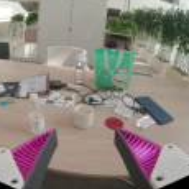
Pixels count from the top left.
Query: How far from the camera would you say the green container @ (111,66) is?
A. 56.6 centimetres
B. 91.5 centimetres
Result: B
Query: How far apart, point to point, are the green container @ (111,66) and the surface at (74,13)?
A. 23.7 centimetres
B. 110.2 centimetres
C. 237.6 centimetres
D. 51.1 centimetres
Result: C
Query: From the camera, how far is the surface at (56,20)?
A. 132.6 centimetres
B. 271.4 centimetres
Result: B
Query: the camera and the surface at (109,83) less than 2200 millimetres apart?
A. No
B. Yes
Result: B
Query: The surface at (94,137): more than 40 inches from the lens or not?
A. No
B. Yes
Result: A
